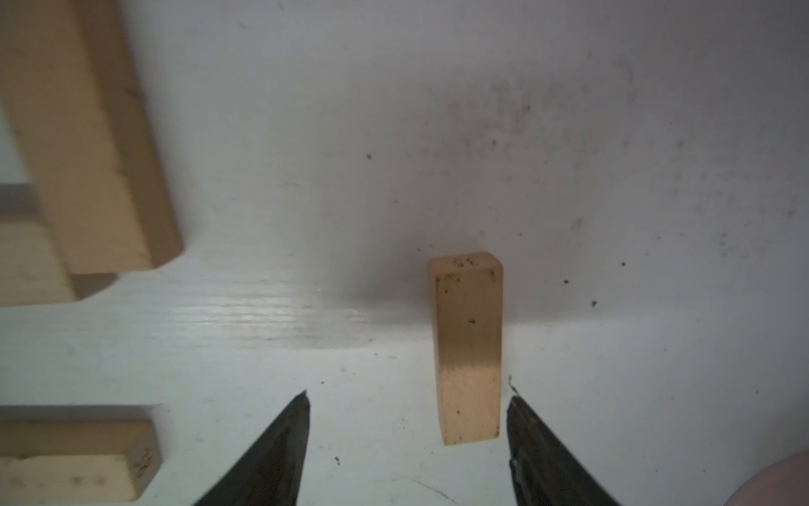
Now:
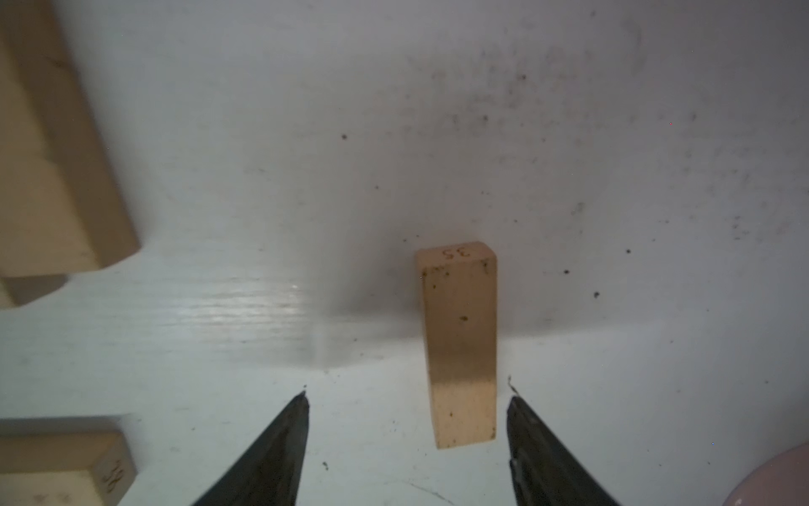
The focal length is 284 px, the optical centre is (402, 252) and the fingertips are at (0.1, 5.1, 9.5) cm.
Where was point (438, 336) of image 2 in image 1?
[448, 338]
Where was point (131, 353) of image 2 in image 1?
[167, 347]
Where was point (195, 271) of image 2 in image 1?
[230, 273]
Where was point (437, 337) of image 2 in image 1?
[446, 338]
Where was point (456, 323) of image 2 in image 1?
[465, 326]
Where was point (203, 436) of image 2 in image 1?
[225, 428]
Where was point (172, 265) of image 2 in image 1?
[210, 267]
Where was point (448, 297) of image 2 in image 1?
[458, 302]
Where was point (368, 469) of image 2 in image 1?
[377, 466]
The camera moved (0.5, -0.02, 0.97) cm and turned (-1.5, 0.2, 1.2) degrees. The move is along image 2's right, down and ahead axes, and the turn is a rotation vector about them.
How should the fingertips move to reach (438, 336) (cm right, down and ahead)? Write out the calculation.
Match in image 1: (448, 338)
Lens distortion: small
Without the rotation = (448, 338) rotated by (1.5, -0.2, -1.2) degrees = (448, 329)
Shift in x = 448 - 438 = 10 px
Pixels from centre = 448 - 402 = 46 px
Depth = (focal length * move right - pixels from centre * move ahead) / shift = (284 * 0.5 - 46 * 0.97) / 10 = (142 - 44.62) / 10 = 97.38 / 10 = 9.7 cm
Right of the camera: about 1.2 cm
Down from the camera: about 2.7 cm
Offset = (right, down, depth) - fingertips = (1.2, 2.7, 9.7) - (0.1, 5.1, 9.5) = (1.1, -2.4, 0.2) cm
Between the fingers? no
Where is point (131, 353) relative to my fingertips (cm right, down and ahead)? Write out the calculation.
Match in image 1: (167, 347)
Lens distortion: small
Without the rotation = (167, 347) rotated by (1.5, -0.2, -1.2) degrees = (169, 344)
Shift in x = 169 - 131 = 38 px
Pixels from centre = 169 - 402 = -233 px
Depth = (focal length * move right - pixels from centre * move ahead) / shift = (284 * 0.5 - (-233) * 0.97) / 38 = (142 - (-226.01)) / 38 = 368.01 / 38 = 9.7 cm
Right of the camera: about -9.3 cm
Down from the camera: about 3.2 cm
Offset = (right, down, depth) - fingertips = (-9.3, 3.2, 9.7) - (0.1, 5.1, 9.5) = (-9.4, -1.9, 0.2) cm
Between the fingers? no
